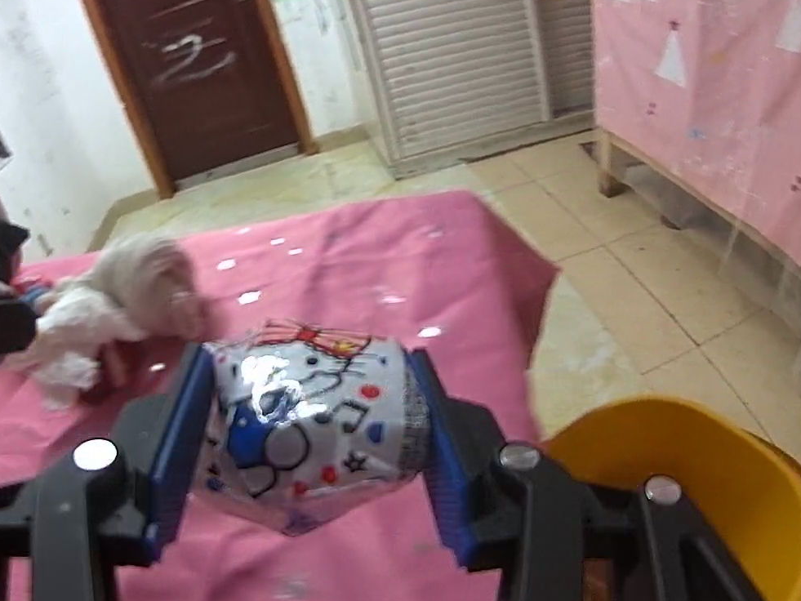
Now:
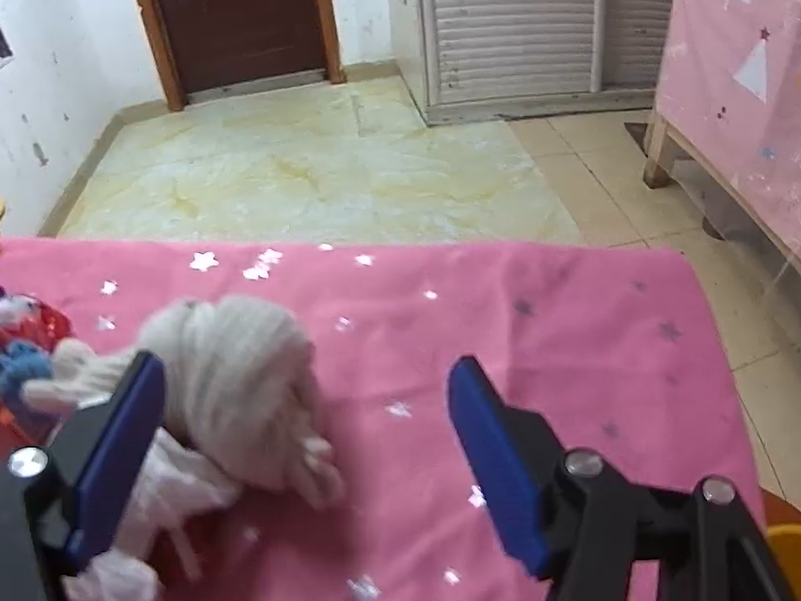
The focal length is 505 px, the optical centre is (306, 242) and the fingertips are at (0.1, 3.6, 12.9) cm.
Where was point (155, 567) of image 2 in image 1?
[96, 362]
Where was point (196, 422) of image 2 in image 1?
[121, 293]
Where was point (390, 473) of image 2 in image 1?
[237, 324]
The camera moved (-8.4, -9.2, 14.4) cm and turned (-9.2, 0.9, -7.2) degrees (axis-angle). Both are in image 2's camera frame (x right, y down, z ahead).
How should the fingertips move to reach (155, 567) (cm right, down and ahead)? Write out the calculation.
In image 1: (96, 362)
Lens distortion: too large to triangulate
Depth: about 14.6 cm
Right of the camera: about -5.4 cm
Down from the camera: about 11.6 cm
From the fingertips = (right, down, depth) - fingertips = (-5.4, 11.6, 14.6) - (0.1, 3.6, 12.9) = (-5.5, 8.0, 1.7) cm
If I closed now, would that point be between the fingertips? no
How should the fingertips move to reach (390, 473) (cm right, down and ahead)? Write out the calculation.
In image 1: (237, 324)
Lens distortion: too large to triangulate
Depth: about 17.5 cm
Right of the camera: about 3.2 cm
Down from the camera: about 8.8 cm
From the fingertips = (right, down, depth) - fingertips = (3.2, 8.8, 17.5) - (0.1, 3.6, 12.9) = (3.1, 5.2, 4.6) cm
If I closed now, would that point be between the fingertips? no
